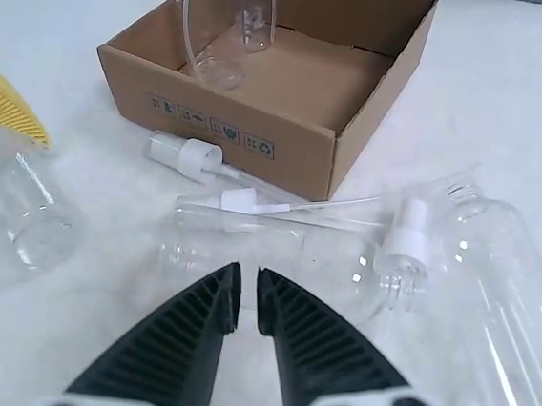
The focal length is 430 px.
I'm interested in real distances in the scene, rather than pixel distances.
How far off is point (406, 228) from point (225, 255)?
0.312 feet

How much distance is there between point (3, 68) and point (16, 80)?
0.023 metres

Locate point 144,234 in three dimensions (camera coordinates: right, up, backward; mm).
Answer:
(-70, -18, -236)

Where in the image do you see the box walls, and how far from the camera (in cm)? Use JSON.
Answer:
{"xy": [240, 127], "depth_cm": 23.0}

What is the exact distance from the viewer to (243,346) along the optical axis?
0.198 m

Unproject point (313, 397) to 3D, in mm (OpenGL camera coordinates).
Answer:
(8, -36, -78)

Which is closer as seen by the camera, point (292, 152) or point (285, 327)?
point (285, 327)

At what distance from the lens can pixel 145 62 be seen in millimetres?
240

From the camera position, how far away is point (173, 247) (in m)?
0.230

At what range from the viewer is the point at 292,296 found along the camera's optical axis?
0.119 m

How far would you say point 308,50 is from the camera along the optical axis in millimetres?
331

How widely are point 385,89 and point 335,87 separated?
0.208 ft

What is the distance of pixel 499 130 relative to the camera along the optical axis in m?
0.278

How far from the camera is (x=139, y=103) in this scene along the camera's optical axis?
0.268 m

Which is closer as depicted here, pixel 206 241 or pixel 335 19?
pixel 206 241

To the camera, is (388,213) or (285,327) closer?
(285,327)

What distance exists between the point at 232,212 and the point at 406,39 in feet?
0.593

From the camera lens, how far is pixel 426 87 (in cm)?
30.6
